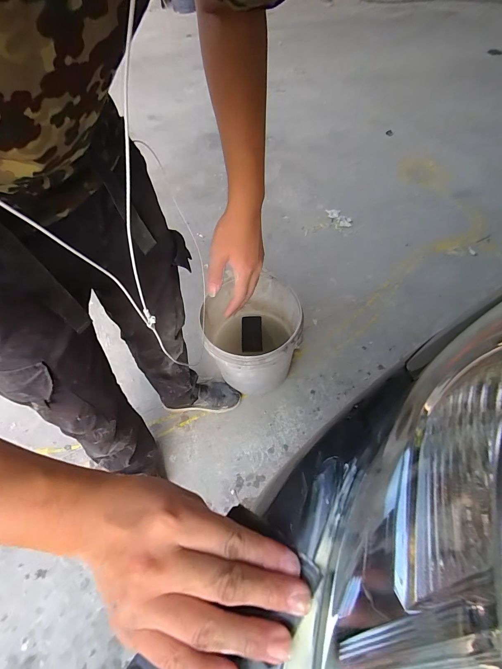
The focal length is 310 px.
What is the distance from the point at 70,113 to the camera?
24.7 centimetres

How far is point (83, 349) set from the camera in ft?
1.766

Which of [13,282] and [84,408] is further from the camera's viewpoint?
[84,408]

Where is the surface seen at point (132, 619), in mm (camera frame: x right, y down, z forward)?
(-66, 159, 171)

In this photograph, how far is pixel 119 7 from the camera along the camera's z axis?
22.2 centimetres

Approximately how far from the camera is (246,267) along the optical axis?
0.426 m

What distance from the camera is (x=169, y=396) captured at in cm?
94.9

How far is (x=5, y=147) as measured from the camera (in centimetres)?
22.6

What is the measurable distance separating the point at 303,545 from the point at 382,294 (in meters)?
1.198

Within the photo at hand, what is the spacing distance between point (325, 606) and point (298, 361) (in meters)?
0.972

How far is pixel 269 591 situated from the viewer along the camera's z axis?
0.597 ft

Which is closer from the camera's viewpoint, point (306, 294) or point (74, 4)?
point (74, 4)

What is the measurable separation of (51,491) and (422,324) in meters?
1.201

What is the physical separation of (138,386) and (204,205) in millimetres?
1063

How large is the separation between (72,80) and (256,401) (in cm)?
95.1

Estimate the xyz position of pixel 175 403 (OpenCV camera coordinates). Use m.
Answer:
(-0.238, 0.217, 0.967)

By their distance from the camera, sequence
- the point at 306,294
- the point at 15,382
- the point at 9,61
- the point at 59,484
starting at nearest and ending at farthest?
the point at 9,61 → the point at 59,484 → the point at 15,382 → the point at 306,294

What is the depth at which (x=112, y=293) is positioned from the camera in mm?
594

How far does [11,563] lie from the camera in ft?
2.770

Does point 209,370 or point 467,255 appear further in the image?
point 467,255

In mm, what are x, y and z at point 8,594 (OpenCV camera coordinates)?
(-644, 690, 813)

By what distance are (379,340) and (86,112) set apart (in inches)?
43.06

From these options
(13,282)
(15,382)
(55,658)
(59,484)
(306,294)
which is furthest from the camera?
(306,294)
